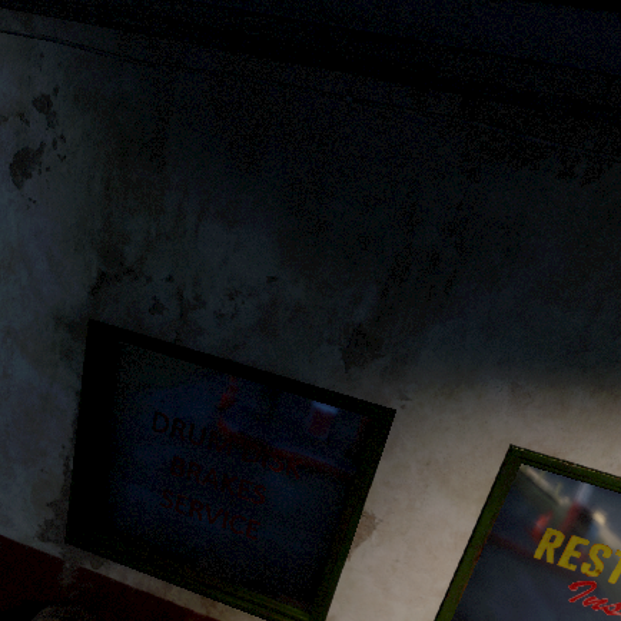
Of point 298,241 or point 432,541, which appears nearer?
point 298,241

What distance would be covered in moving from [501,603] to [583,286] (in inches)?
70.5

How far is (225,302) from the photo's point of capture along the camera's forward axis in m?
2.36

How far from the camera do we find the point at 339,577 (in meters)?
2.62

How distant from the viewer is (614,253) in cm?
208

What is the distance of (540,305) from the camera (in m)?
2.17

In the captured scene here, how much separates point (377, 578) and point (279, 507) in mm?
670

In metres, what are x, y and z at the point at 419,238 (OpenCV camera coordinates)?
(0.49, -0.33, 2.17)

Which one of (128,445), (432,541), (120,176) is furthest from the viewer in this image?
(128,445)

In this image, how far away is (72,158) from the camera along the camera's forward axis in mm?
2288

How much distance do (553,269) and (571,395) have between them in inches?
23.8

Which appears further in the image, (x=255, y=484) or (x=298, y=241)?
(x=255, y=484)

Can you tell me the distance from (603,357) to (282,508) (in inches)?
71.6

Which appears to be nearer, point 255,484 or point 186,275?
point 186,275

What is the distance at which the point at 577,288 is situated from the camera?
2.13m

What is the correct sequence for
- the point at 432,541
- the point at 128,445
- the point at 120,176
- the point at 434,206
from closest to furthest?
the point at 434,206 < the point at 120,176 < the point at 432,541 < the point at 128,445

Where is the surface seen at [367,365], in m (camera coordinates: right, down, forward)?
(0.27, 0.28, 2.34)

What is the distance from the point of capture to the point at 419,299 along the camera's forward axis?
223 cm

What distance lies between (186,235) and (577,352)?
1929mm

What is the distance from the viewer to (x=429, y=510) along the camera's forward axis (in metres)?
2.48

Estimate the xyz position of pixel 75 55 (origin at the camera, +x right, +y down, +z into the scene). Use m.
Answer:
(-1.16, -1.25, 2.17)

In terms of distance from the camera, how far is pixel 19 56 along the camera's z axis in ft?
7.23

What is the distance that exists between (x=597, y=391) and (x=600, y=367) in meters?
0.12
